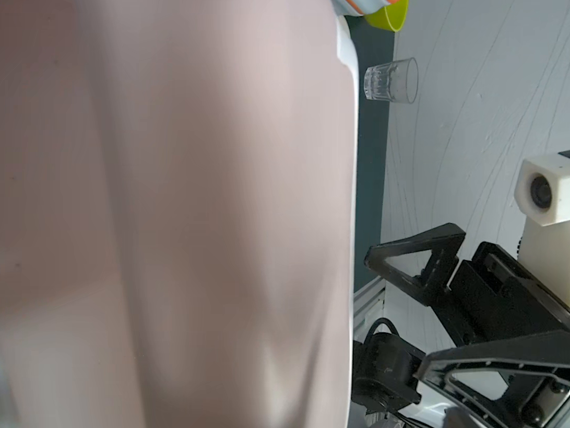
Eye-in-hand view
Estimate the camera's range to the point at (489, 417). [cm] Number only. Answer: 18.5
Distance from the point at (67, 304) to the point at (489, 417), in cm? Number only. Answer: 21.5
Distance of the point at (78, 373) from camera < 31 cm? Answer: yes
